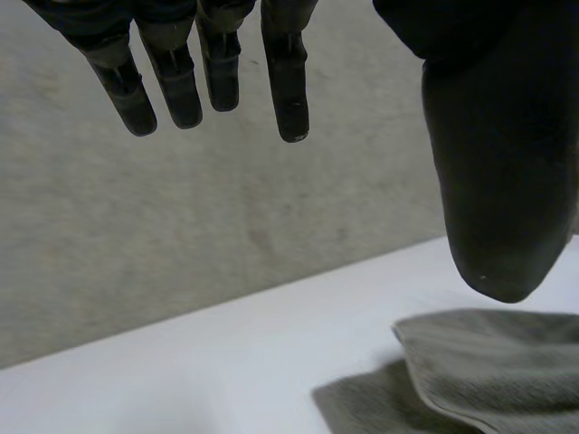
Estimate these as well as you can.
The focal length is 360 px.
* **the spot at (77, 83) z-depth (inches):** 21
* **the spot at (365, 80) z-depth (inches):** 29
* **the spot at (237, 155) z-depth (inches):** 25
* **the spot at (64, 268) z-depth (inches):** 22
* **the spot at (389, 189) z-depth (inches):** 31
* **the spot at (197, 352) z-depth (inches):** 20
